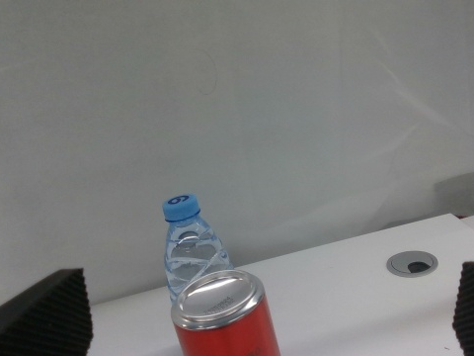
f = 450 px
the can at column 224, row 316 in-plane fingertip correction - left 29 millimetres, then down 113 millimetres
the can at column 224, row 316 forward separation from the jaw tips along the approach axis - 139 millimetres
